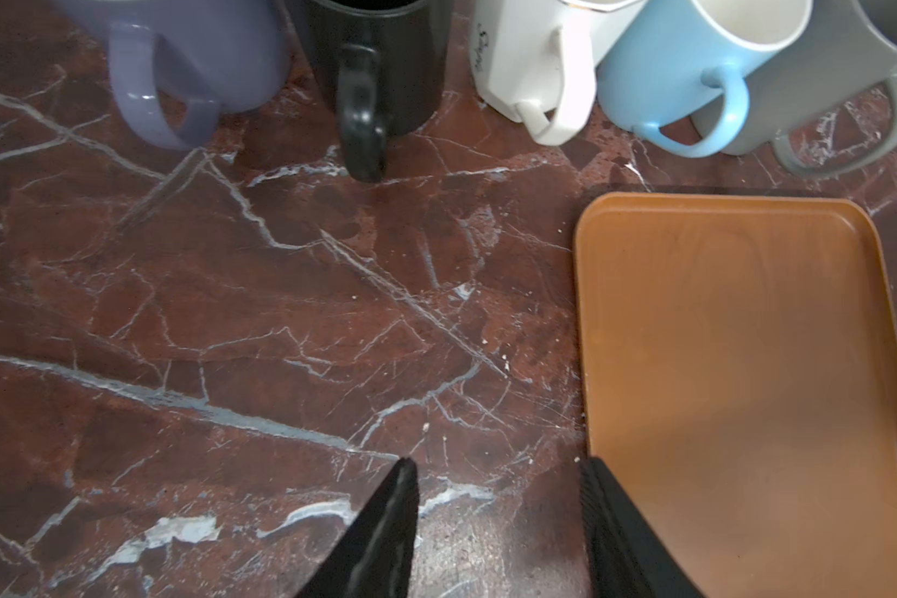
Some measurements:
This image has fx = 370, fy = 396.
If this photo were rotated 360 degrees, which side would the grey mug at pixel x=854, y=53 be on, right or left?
right
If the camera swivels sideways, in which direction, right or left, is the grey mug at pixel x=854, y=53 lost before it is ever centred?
left
